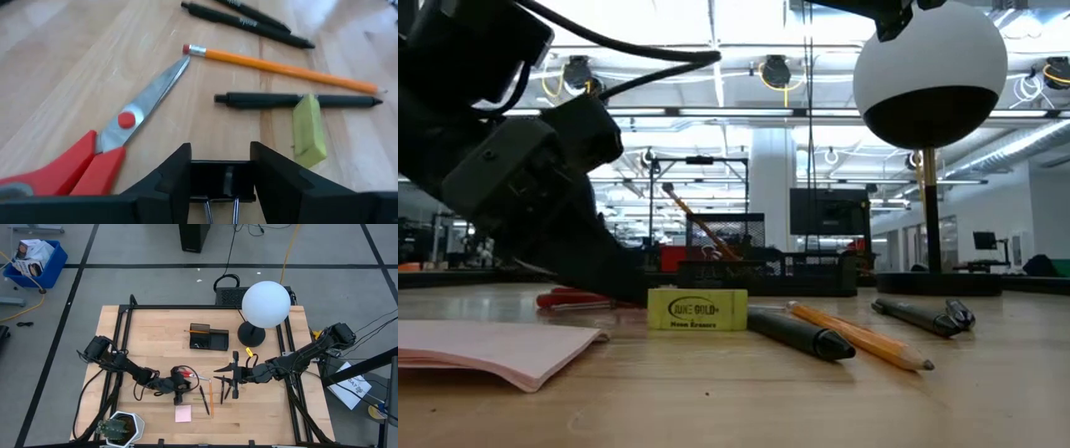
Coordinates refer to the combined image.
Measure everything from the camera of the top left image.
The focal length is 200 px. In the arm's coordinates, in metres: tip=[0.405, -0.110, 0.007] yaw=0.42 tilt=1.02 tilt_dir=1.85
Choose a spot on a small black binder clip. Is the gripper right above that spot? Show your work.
Small black binder clip: pixel (221, 180)
Where the gripper would land: (212, 159)
Error right in the picture ≈ -0.001 m
Error up in the picture ≈ -0.018 m
Picture right, in the arm's axes = (cos(yaw), sin(yaw)) = (cos(0.42), sin(0.42)) = (0.913, 0.408)
Picture up, in the arm's axes = (-sin(yaw), cos(yaw)) = (-0.408, 0.913)
Move = error right * picture right + error up * picture up = -0.001 * (0.913, 0.408) + (-0.018) * (-0.408, 0.913) = (0.006, -0.017) m
New position = tip + move = (0.405, -0.110) + (0.006, -0.017) = (0.411, -0.127) m
Distance to move = sqrt(0.006^2 + (-0.017)^2) = 0.018 m
Lined up (within 0.02 m)? 0.018 < 0.02, so yes
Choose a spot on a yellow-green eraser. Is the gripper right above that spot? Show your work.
Yellow-green eraser: pixel (309, 127)
Where the gripper would land: (212, 159)
Error right in the picture ≈ 0.059 m
Error up in the picture ≈ 0.019 m
Picture right, in the arm's axes = (cos(yaw), sin(yaw)) = (cos(0.42), sin(0.42)) = (0.913, 0.408)
Picture up, in the arm's axes = (-sin(yaw), cos(yaw)) = (-0.408, 0.913)
Move = error right * picture right + error up * picture up = 0.059 * (0.913, 0.408) + 0.019 * (-0.408, 0.913) = (0.046, 0.041) m
New position = tip + move = (0.405, -0.110) + (0.046, 0.041) = (0.451, -0.069) m
Distance to move = sqrt(0.046^2 + 0.041^2) = 0.062 m
Lined up (within 0.02 m)? 0.062 >= 0.02, so no
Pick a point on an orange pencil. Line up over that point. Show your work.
Orange pencil: pixel (280, 67)
Where the gripper would land: (212, 159)
Error right in the picture ≈ 0.062 m
Error up in the picture ≈ 0.087 m
Picture right, in the arm's axes = (cos(yaw), sin(yaw)) = (cos(0.42), sin(0.42)) = (0.913, 0.408)
Picture up, in the arm's axes = (-sin(yaw), cos(yaw)) = (-0.408, 0.913)
Move = error right * picture right + error up * picture up = 0.062 * (0.913, 0.408) + 0.087 * (-0.408, 0.913) = (0.021, 0.105) m
New position = tip + move = (0.405, -0.110) + (0.021, 0.105) = (0.426, -0.005) m
Distance to move = sqrt(0.021^2 + 0.105^2) = 0.107 m
Lined up before moving (within 0.02 m)? 0.107 >= 0.02, so no
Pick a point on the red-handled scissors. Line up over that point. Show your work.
Red-handled scissors: pixel (112, 140)
Where the gripper would land: (212, 159)
Error right in the picture ≈ -0.058 m
Error up in the picture ≈ 0.005 m
Picture right, in the arm's axes = (cos(yaw), sin(yaw)) = (cos(0.42), sin(0.42)) = (0.913, 0.408)
Picture up, in the arm's axes = (-sin(yaw), cos(yaw)) = (-0.408, 0.913)
Move = error right * picture right + error up * picture up = -0.058 * (0.913, 0.408) + 0.005 * (-0.408, 0.913) = (-0.055, -0.019) m
New position = tip + move = (0.405, -0.110) + (-0.055, -0.019) = (0.350, -0.129) m
Distance to move = sqrt((-0.055)^2 + (-0.019)^2) = 0.058 m
Lined up before moving (within 0.02 m)? 0.058 >= 0.02, so no
